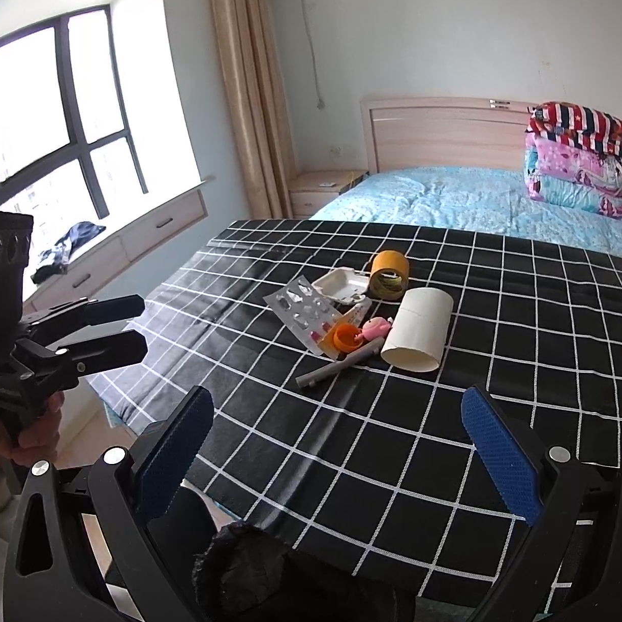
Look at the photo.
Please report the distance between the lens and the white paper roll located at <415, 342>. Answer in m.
0.284
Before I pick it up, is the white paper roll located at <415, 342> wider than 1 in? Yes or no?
Yes
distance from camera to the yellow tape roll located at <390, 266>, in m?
0.360
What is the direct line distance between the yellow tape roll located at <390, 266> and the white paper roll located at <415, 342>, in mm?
111
